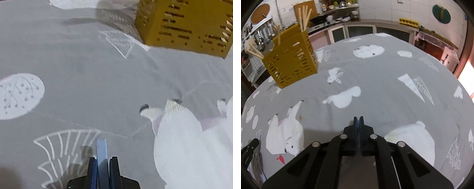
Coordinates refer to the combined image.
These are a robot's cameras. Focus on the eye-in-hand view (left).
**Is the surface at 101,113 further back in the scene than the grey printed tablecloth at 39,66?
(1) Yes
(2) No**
2

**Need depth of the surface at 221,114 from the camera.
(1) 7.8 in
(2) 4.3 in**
1

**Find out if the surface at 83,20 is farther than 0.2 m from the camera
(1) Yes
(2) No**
1

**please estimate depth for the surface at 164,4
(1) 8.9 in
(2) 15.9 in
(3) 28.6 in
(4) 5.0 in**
1

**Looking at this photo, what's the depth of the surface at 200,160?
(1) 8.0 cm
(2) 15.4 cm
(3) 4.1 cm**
2

